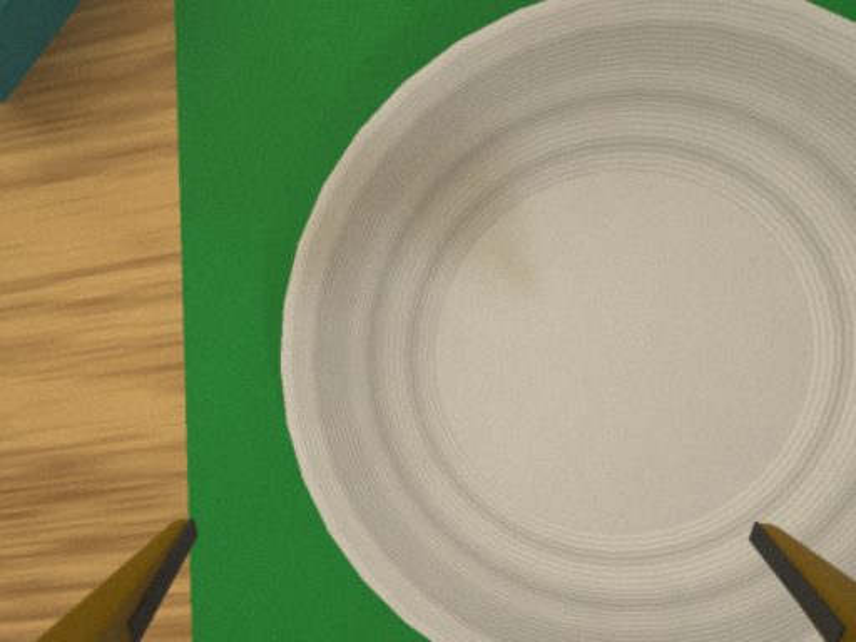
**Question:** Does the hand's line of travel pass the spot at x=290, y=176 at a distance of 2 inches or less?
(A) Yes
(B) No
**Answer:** B

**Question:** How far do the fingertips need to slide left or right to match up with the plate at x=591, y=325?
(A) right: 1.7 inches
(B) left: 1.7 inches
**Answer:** A

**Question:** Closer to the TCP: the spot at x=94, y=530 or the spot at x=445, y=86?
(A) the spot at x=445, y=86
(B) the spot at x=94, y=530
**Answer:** A

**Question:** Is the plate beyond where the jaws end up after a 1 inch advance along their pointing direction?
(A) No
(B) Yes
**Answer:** B

